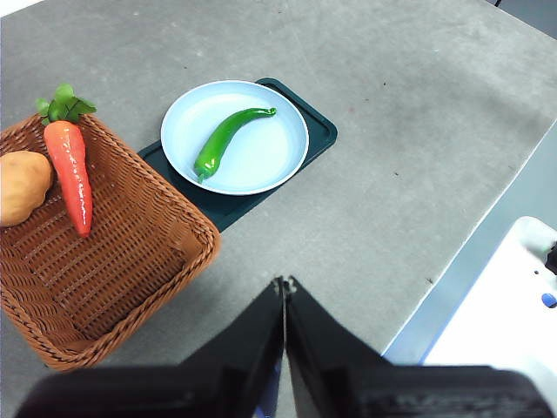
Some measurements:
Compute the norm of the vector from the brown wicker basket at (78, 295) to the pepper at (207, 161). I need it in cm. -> 21.1
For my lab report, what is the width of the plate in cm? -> 20.3
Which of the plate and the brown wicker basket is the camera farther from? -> plate
